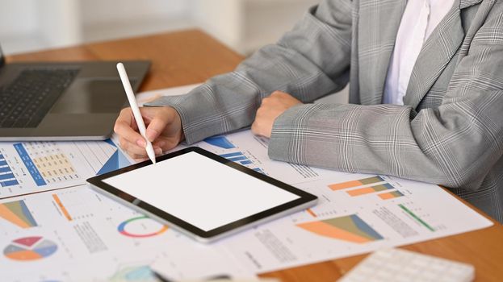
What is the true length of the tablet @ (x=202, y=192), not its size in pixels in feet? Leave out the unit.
0.9
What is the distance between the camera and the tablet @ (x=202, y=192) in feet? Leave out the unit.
4.4
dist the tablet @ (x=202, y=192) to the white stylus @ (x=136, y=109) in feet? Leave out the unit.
0.6
